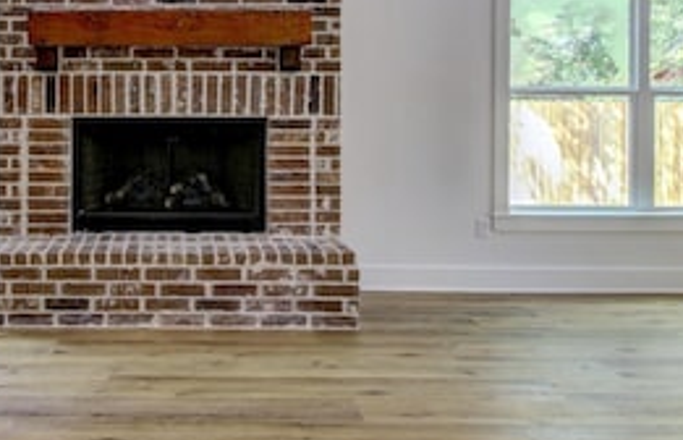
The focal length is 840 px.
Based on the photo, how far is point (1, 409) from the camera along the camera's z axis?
2899 millimetres

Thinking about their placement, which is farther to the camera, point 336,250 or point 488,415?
point 336,250

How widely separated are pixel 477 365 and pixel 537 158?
182 centimetres

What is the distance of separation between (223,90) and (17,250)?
1.32 m

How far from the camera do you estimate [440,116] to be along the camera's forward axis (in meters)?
4.94

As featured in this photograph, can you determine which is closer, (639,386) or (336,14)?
(639,386)

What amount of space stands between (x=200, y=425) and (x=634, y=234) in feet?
10.6

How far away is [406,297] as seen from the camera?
4.85 meters

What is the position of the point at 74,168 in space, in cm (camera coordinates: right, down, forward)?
(-141, -26, 430)

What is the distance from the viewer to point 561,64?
5136 mm

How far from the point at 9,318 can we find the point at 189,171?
4.04 feet

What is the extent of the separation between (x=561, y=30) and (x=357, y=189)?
4.95ft

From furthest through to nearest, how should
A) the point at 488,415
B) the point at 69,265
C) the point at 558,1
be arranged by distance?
the point at 558,1 > the point at 69,265 > the point at 488,415

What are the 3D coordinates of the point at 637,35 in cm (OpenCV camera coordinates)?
(167, -109, 518)

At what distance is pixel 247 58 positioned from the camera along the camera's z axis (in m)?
4.33

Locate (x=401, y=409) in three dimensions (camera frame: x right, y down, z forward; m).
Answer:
(0.18, 0.65, 3.18)

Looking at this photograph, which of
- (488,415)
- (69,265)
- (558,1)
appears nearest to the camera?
(488,415)

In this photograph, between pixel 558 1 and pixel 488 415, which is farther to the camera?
pixel 558 1

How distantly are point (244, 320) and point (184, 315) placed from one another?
29 cm

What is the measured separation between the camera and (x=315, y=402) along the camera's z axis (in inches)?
126

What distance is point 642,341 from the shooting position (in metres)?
4.25

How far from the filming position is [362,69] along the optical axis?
483 cm

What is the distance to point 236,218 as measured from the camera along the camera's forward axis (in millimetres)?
4511
